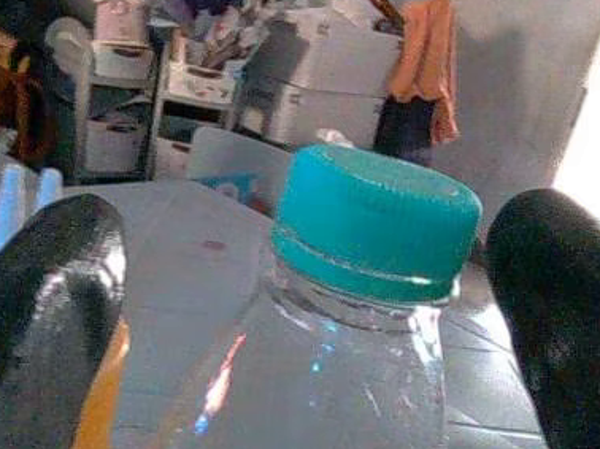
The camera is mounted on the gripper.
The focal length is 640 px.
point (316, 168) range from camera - 9.4 cm
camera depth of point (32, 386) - 6.3 cm
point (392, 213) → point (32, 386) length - 5.0 cm
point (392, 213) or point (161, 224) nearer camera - point (392, 213)
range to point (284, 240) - 9.9 cm
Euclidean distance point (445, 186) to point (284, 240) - 2.6 cm
